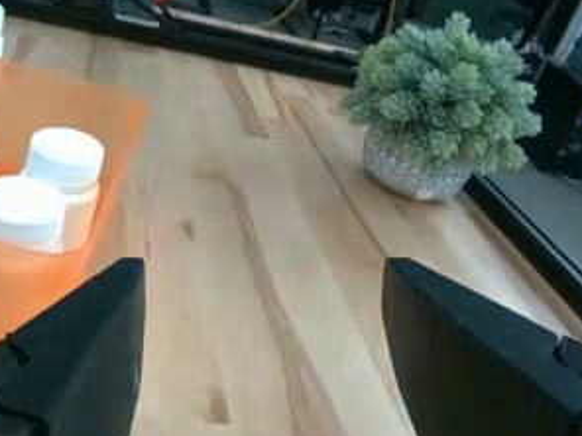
how far away is the spot at [79, 301] from the camera in this shot
Reply in plain English. Relative to the camera, the spot at [79, 301] sits at a depth of 85 mm.
How far back from the lens is the spot at [140, 285]? Reply in plain English. The distance from the camera to the spot at [140, 285] comes out to 97 mm.
How much extra distance from the camera does the spot at [551, 273] have compared with the spot at [10, 264]? Reply in plain English. The spot at [551, 273] is more remote from the camera than the spot at [10, 264] by 258 mm.
How far into the scene is the spot at [343, 348], counting from the camera? Reply in plain English. The spot at [343, 348] sits 361 mm from the camera.
